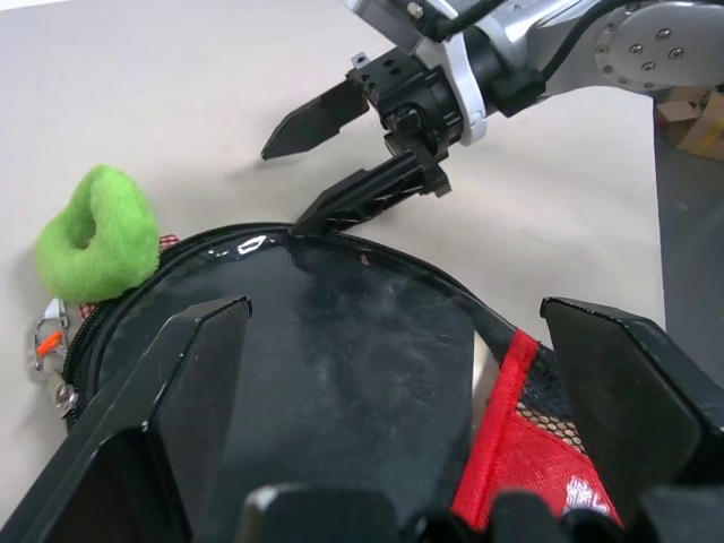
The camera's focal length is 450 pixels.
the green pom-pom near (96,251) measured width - 1.9 inches
